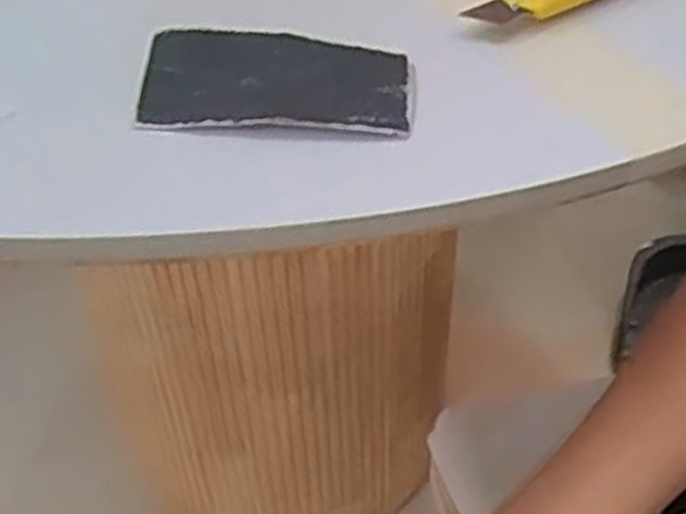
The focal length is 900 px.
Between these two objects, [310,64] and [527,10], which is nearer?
[310,64]

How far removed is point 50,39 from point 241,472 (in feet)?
1.710

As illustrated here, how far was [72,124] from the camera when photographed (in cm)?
56.4

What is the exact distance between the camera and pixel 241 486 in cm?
90.7

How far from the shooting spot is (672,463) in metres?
0.333

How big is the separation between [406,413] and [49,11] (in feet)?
1.921

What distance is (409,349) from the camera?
2.857 feet

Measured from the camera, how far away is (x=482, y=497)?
52.5 cm

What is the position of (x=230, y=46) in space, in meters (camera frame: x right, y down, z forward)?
(-0.043, -0.082, 0.358)

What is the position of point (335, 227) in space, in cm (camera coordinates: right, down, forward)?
(-0.2, -1.0, 30.1)

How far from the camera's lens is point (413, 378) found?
908 millimetres

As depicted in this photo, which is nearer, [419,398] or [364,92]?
[364,92]

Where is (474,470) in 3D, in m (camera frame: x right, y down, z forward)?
(0.079, 0.127, 0.530)

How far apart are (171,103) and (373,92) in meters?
0.075

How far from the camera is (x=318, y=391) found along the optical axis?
2.774ft

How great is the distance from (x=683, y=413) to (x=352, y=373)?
53.3 centimetres

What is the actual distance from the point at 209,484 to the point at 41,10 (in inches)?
22.45

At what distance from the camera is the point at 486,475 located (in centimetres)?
52.8

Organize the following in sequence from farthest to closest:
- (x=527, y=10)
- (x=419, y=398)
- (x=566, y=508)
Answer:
(x=419, y=398)
(x=527, y=10)
(x=566, y=508)

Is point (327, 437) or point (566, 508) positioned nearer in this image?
point (566, 508)

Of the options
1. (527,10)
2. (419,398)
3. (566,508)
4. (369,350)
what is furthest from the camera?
(419,398)

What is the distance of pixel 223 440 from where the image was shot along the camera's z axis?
0.881m
